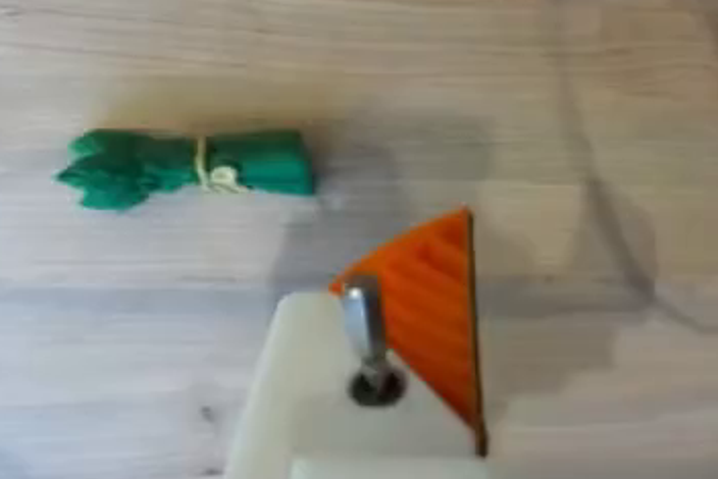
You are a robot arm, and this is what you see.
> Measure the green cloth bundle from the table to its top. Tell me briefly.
I'd say 3.0 centimetres.
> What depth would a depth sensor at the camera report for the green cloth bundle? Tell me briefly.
Around 30.1 centimetres.
